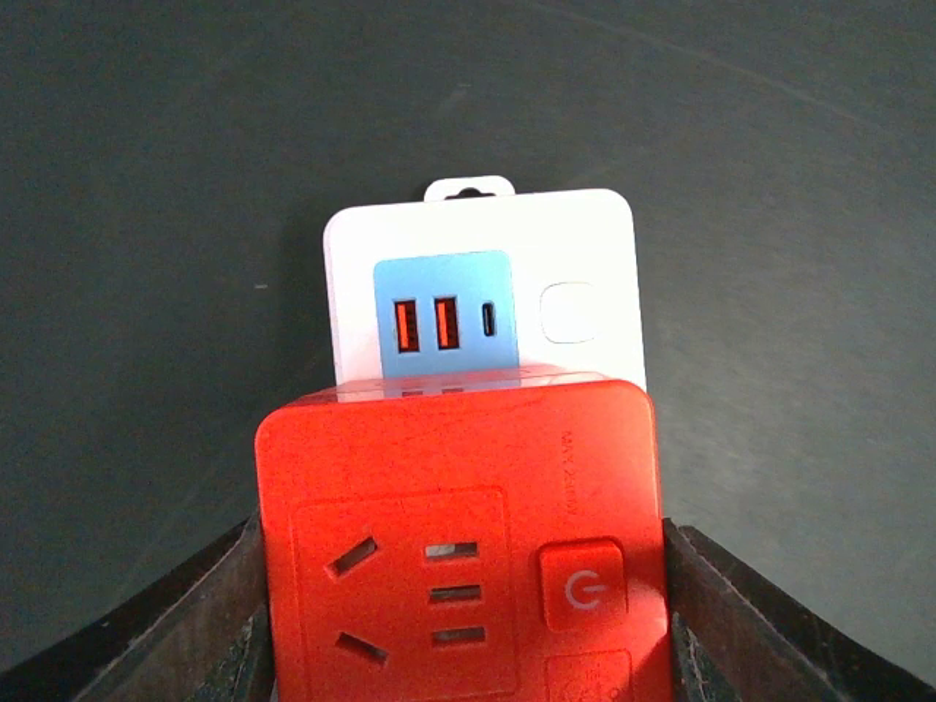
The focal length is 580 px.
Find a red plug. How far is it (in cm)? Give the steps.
Location: (462, 540)
Edges: (266, 557), (661, 531)
Span in the image = √((661 - 266)² + (557 - 531)²) = 396 px
True span ≈ 5.7 cm
Depth = focal length · true span / span in the image = 580 · 5.7 / 396 = 8.3 cm
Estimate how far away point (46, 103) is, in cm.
16.3
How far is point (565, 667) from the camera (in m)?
0.083
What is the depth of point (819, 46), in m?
0.178
